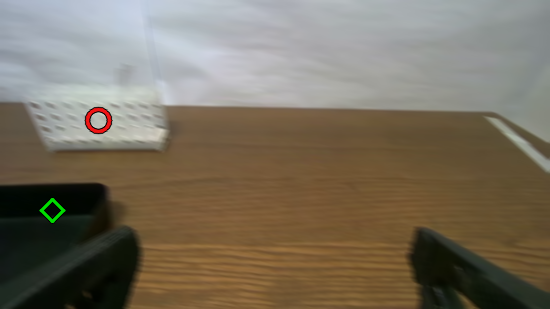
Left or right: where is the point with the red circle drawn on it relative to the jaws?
left
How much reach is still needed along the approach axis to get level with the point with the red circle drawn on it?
13.0 inches
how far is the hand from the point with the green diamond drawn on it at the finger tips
13.8 inches
